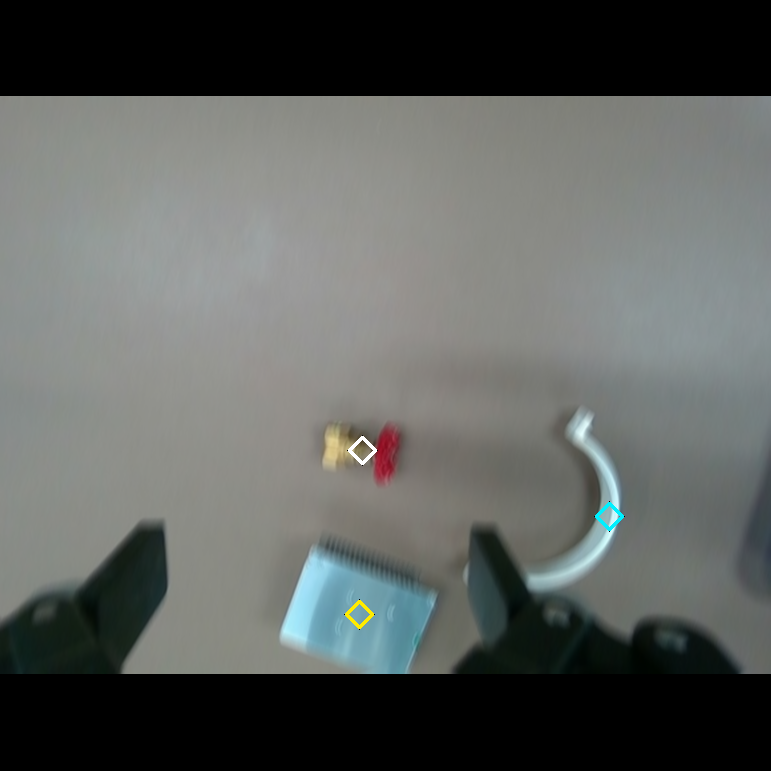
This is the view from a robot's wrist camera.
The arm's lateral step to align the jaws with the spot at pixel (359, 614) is 1.9 centimeters to the right.
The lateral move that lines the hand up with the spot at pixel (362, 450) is 2.2 centimeters to the right.
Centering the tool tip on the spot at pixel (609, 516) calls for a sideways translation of 25.8 centimeters to the right.
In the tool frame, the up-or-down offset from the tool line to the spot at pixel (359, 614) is 21.2 centimeters down.
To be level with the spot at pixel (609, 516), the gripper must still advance 31.7 centimeters.
